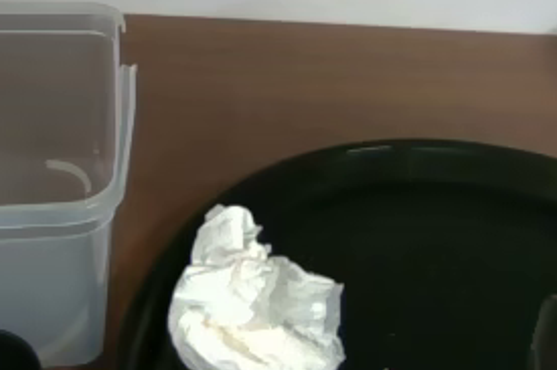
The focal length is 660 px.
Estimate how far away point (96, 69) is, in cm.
38.8
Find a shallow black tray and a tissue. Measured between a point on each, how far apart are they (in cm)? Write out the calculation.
Shallow black tray: pixel (456, 229), depth ≈ 38.1 cm
Tissue: pixel (254, 306), depth ≈ 28.8 cm
Gap in the image plane ≈ 12.3 cm
Depth gap = 38.1 − 28.8 = 9.3 cm
Straight-line distance = √(gap in the image plane² + depth gap²) = √(12.3² + 9.3²) = 15.4 cm
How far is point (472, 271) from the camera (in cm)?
35.3
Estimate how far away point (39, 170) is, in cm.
40.3
